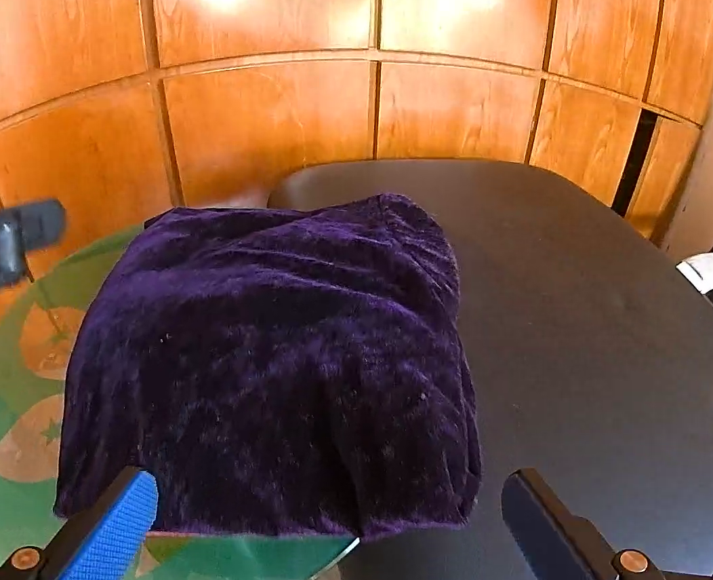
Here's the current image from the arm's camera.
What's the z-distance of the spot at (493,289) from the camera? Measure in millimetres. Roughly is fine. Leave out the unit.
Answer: 401
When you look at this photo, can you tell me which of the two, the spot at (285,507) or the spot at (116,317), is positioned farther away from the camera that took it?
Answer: spot at (116,317)
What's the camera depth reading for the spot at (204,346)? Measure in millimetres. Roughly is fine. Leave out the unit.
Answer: 184
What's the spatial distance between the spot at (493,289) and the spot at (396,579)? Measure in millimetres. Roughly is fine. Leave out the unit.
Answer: 285
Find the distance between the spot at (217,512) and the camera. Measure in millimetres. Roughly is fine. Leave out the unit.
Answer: 148
